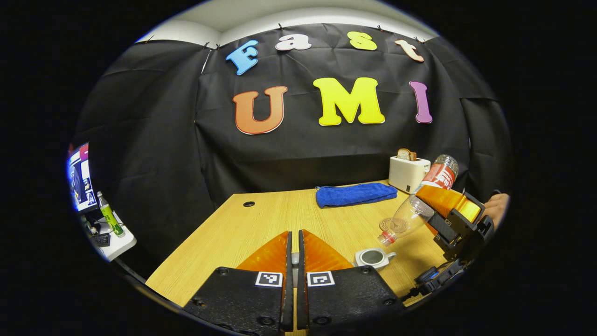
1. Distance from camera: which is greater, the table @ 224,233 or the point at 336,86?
point at 336,86
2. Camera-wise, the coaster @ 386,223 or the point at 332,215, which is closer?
coaster @ 386,223
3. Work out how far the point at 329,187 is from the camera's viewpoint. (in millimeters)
659
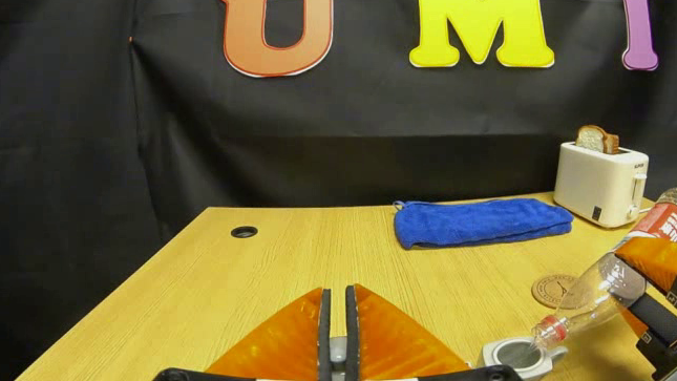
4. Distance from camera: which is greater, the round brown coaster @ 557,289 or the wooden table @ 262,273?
wooden table
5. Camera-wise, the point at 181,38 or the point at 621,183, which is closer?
point at 621,183
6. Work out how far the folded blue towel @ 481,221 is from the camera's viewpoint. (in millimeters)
579
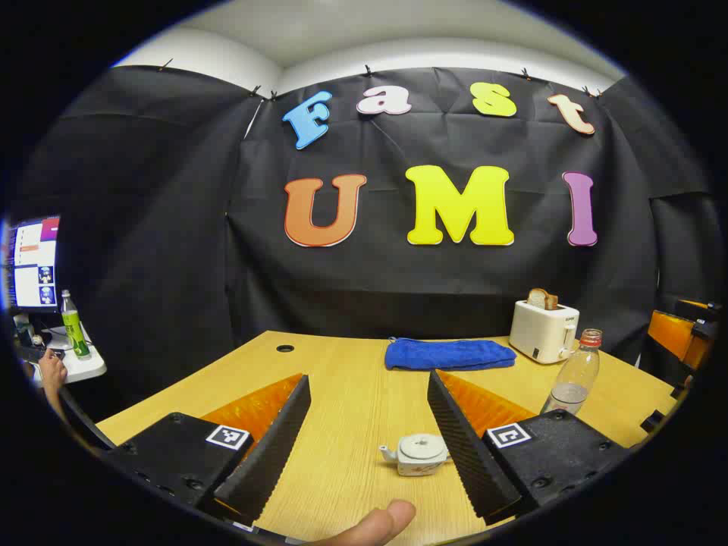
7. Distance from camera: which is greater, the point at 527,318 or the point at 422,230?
point at 422,230
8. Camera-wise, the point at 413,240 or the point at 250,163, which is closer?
point at 413,240
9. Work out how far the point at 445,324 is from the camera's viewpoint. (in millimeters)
714
